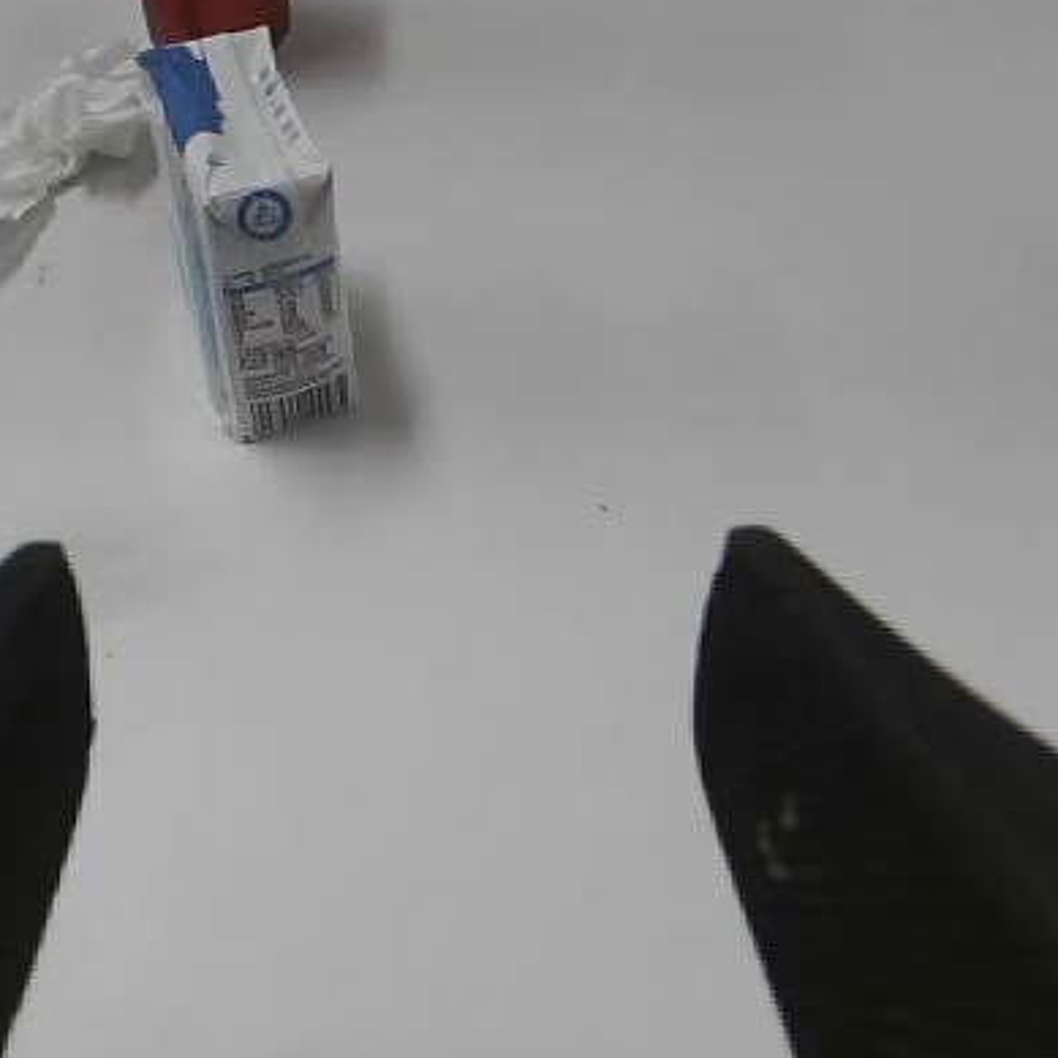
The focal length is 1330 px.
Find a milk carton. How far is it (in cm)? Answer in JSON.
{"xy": [254, 199], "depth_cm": 32.4}
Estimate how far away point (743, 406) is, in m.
0.406
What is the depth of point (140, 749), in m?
0.341
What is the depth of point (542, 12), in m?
0.527
